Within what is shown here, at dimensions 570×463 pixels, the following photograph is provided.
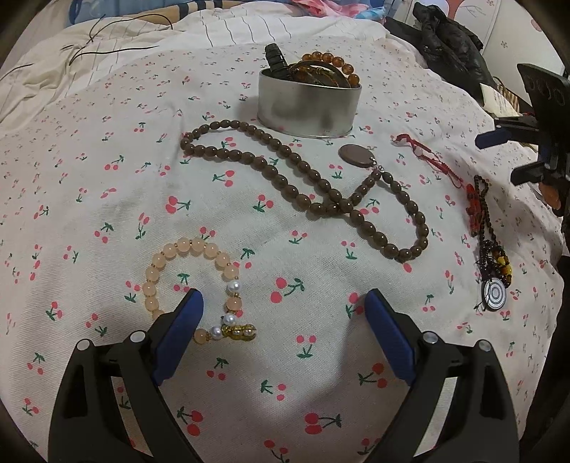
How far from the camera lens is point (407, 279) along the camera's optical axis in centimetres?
10.5

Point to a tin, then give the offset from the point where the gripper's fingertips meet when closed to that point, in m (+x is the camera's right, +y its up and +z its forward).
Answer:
(309, 107), offset (0.018, 0.122, 0.005)

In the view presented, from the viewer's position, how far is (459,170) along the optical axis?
0.173 meters

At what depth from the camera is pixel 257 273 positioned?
0.329 feet

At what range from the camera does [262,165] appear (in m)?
0.127

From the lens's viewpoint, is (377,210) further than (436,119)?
No

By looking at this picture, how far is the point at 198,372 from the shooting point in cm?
7.5

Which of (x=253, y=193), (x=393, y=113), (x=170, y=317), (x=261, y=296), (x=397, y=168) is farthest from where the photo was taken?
(x=393, y=113)

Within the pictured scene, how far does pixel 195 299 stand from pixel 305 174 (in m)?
0.092

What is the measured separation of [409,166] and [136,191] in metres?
0.193

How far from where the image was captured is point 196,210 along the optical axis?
0.109 m

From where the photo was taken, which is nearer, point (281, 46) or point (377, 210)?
point (377, 210)

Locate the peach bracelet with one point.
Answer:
(185, 271)

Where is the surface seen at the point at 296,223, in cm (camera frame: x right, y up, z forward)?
(0.7, 0.5, 11.4)

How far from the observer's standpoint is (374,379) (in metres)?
0.079

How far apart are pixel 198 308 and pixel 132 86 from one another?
27.9 cm

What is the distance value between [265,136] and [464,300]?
0.172 m

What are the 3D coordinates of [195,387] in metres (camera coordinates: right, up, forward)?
(-0.037, -0.066, 0.071)

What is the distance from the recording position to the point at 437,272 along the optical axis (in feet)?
0.360
